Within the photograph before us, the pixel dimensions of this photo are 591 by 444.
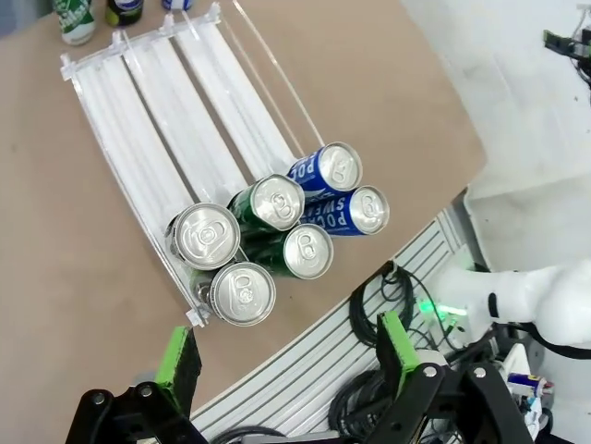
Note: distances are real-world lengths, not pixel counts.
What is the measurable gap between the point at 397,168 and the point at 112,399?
54.4 cm

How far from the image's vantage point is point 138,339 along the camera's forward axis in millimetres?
355

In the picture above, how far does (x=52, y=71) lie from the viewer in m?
0.329

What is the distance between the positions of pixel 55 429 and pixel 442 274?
2.711ft

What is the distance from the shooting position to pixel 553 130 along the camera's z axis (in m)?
1.197

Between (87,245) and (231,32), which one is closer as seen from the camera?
(87,245)

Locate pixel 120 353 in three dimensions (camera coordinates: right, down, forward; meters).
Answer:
(-0.206, 0.152, 0.343)

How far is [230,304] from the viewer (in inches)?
10.42

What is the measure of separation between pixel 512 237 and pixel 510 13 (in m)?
1.233

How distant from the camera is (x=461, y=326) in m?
0.705

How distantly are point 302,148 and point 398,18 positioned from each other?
43.7cm

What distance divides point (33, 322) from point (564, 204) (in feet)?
6.469

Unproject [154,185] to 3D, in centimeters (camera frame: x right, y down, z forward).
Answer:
(-16.6, -4.9, 37.7)

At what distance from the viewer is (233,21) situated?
0.450 m

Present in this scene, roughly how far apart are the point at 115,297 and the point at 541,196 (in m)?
1.855

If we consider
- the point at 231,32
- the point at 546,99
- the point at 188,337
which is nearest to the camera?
the point at 188,337

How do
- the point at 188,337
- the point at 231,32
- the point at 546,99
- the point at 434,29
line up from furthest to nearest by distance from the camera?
the point at 434,29
the point at 546,99
the point at 231,32
the point at 188,337

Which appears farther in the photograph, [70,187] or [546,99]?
[546,99]

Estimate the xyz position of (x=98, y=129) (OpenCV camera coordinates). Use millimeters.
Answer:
(-240, -119, 351)

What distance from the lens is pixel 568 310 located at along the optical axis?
423 mm

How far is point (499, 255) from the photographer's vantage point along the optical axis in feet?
5.937

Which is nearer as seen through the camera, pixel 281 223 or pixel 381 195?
pixel 281 223

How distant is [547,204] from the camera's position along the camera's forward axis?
54.87 inches
